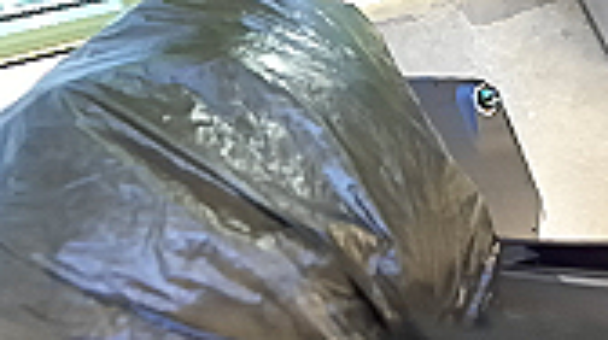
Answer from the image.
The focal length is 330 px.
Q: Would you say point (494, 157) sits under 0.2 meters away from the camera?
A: No.
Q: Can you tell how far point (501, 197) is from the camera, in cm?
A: Depth: 54.1 centimeters.
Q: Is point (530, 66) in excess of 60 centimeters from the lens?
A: Yes.
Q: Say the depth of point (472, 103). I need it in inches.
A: The camera is 22.6 inches from point (472, 103).
